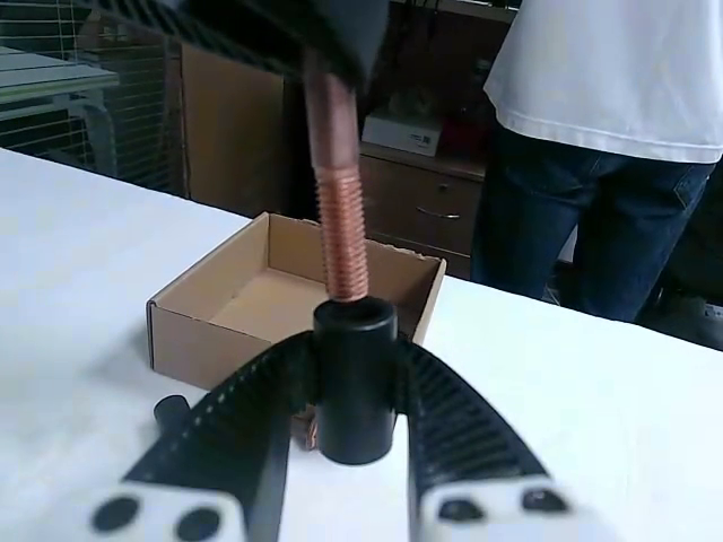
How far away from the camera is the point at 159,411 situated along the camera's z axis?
266 mm

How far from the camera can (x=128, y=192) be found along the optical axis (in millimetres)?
536

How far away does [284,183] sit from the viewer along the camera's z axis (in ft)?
4.974

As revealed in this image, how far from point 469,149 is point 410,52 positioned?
0.280 m

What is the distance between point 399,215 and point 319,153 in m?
1.122

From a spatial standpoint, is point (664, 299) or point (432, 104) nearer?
point (432, 104)

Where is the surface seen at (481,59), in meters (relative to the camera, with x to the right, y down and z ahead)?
(0.268, -0.518, 1.249)

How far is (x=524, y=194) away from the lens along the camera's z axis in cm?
75.4

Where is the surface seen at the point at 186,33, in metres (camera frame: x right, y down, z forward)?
(-0.038, -0.049, 0.105)

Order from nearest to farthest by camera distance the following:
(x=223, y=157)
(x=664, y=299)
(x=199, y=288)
(x=199, y=288), (x=223, y=157), (x=664, y=299)

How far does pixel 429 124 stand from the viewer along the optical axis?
119.6cm

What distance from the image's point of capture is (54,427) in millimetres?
264

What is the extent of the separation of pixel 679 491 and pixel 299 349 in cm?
28.2

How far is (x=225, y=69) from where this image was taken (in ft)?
3.702

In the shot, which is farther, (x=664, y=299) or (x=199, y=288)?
(x=664, y=299)

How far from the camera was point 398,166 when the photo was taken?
3.830ft

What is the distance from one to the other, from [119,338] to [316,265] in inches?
6.18

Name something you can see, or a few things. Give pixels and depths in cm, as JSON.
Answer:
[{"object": "sleeve", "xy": [356, 378], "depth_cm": 11.8}]
